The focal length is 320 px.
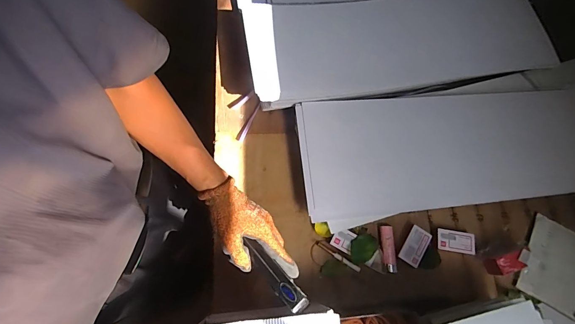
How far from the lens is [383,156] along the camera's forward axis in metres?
0.614

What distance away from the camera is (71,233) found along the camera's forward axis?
0.288 meters

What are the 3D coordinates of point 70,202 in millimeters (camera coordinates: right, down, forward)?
(-211, 40, 308)

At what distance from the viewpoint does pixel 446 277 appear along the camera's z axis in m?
0.566

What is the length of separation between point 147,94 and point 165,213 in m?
0.223

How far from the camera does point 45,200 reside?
0.924 feet

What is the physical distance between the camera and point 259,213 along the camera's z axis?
43.7 cm

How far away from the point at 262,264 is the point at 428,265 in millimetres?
329

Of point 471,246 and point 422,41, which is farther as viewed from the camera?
point 422,41

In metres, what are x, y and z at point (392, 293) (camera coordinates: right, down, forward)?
(0.182, 0.227, 0.550)

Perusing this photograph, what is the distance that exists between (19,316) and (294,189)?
0.419 meters

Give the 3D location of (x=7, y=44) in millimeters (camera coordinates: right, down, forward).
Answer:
(-194, -81, 218)

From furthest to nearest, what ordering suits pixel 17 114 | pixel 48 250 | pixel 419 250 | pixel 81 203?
pixel 419 250
pixel 81 203
pixel 48 250
pixel 17 114

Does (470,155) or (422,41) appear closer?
(470,155)

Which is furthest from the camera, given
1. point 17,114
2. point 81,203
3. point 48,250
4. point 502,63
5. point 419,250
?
point 502,63

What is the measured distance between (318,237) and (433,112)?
0.332 meters

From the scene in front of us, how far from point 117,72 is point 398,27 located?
1.947ft

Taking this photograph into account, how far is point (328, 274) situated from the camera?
556 mm

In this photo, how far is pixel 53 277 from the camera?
0.262 metres

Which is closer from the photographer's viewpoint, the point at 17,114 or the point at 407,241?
the point at 17,114

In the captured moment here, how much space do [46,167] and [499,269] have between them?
2.152ft

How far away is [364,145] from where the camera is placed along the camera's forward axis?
2.035 ft

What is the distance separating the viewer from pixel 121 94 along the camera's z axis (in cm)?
37.7
